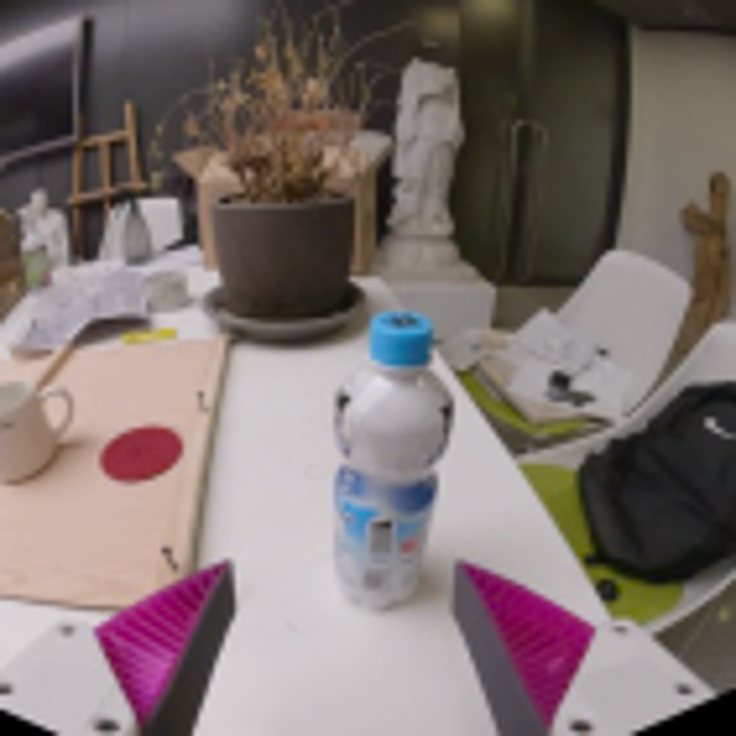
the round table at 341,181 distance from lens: not in this picture
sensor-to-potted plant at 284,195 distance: 63.0 cm
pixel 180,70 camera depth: 202.7 cm
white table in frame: yes
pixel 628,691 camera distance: 6.3 cm
